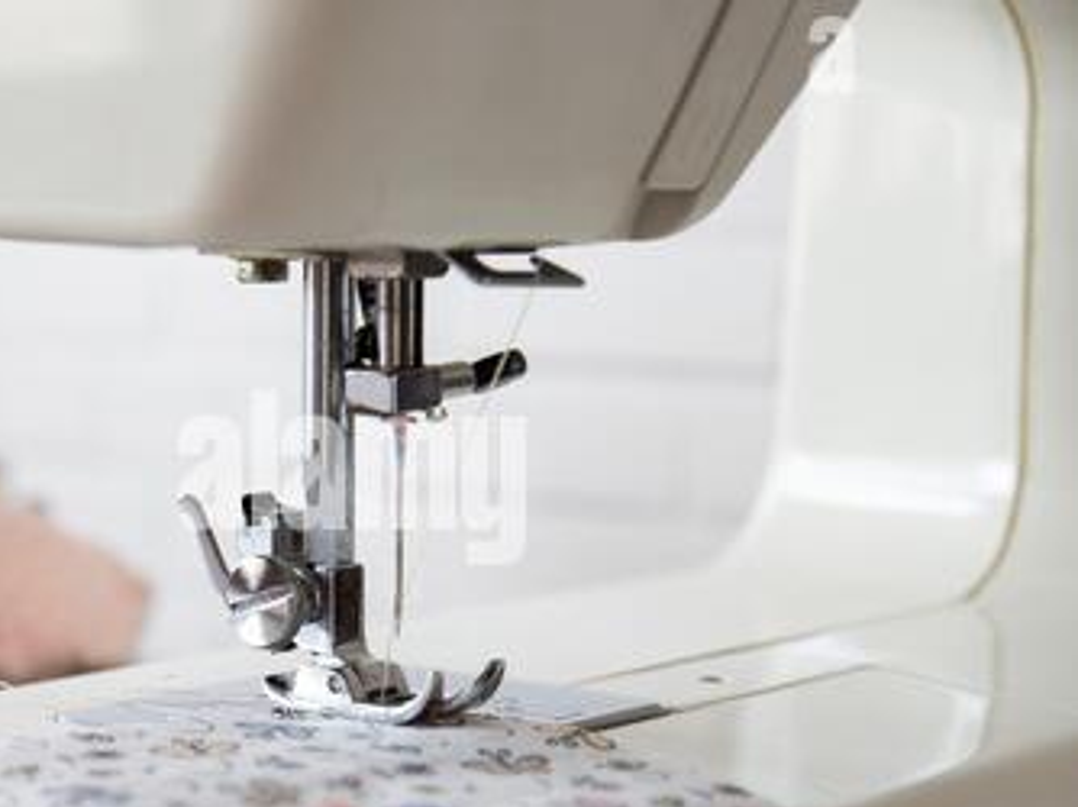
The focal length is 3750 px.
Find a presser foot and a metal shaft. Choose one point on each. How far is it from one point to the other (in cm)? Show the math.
Presser foot: at (382, 692), depth ~ 51.7 cm
Metal shaft: at (327, 414), depth ~ 51.4 cm
Gap in the image plane ~ 3.9 cm
Depth gap = 51.7 - 51.4 = 0.3 cm
Distance = sqrt(gap in the image plane**2 + depth gap**2) = sqrt(3.9**2 + 0.3**2) = 3.9 cm
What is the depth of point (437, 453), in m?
0.88
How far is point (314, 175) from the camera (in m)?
0.48
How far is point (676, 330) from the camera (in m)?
0.84
